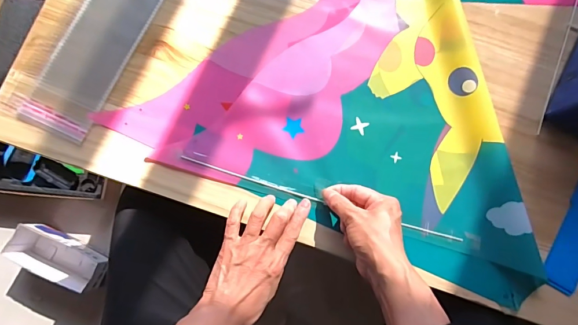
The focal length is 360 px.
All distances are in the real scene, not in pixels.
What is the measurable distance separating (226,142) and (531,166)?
0.392 meters

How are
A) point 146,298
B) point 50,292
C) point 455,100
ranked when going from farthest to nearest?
point 50,292 > point 455,100 > point 146,298

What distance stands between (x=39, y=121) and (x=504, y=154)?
0.575 m

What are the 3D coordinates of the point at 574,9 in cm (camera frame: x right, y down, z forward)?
(39.6, -21.2, 49.3)

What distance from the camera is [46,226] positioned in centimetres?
87.9

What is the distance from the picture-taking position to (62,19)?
0.461 m

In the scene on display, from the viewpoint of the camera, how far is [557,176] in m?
0.453

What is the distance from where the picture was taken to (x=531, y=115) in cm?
46.6

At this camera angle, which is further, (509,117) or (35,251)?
(35,251)

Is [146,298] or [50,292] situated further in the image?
[50,292]

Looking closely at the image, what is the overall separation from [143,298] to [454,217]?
1.260ft

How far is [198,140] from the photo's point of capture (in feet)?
1.459

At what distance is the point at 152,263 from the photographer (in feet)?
1.413

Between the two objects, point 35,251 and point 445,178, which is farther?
point 35,251

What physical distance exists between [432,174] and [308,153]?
0.159 m

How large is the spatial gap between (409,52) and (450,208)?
0.685ft

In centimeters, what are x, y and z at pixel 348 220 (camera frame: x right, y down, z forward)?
(6.3, 6.0, 37.3)

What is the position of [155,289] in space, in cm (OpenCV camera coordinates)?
(-15.8, 15.0, 42.1)

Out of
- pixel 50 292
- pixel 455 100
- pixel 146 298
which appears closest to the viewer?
pixel 146 298

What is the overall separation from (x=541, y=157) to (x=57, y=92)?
62.2 cm

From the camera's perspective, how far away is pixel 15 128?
438 mm

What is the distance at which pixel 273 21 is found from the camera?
471 mm

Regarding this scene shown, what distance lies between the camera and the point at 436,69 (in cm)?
46.7
